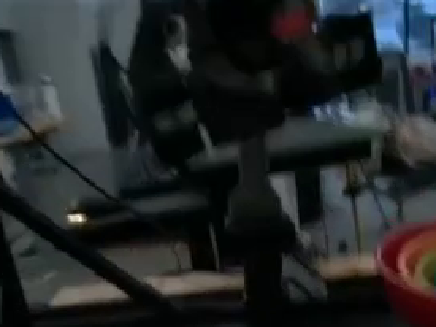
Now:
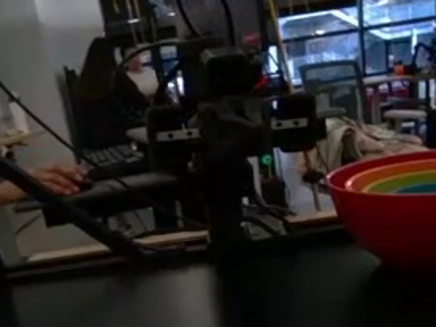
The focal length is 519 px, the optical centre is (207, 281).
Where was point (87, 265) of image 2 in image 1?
[116, 320]
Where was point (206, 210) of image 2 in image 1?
[244, 266]
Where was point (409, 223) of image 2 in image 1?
out of view
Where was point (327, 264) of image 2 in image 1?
out of view
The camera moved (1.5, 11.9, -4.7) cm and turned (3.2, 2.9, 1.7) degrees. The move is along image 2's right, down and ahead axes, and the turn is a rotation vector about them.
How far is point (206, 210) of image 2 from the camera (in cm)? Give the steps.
Same point in image 1: (244, 266)
Lens distortion: small
Corrected for the turn = (244, 266) rotated by (-3.2, -2.9, -1.7) degrees = (218, 294)
Parallax in y = 294 - 210 = 84 px
Pixels from centre = 294 - 281 = 13 px
Depth = (focal length * move down - pixels from centre * move ahead) / parallax = (519 * 11.9 - 13 * (-4.7)) / 84 = (6176.1 - (-61.1)) / 84 = 6237.2 / 84 = 74.3 cm
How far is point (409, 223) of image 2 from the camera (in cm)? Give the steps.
Same point in image 1: out of view, so can't triangulate
Depth by eye: about 51.7 cm
